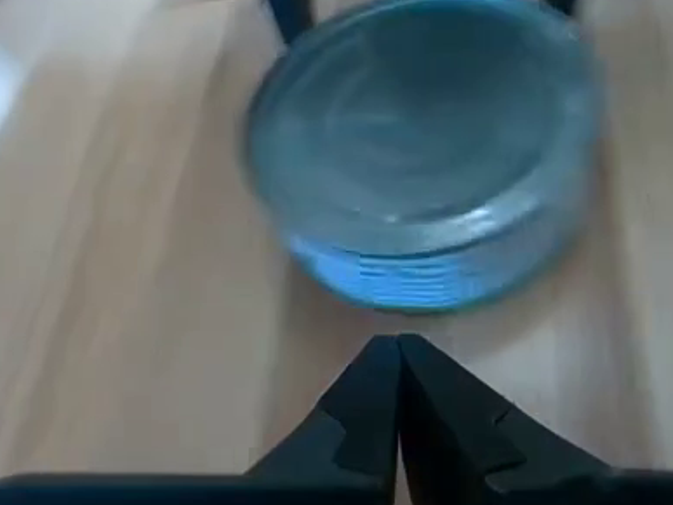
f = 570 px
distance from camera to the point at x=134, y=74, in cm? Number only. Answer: 22.5
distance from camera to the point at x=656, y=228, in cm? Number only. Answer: 13.8
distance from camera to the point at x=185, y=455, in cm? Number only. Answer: 13.8
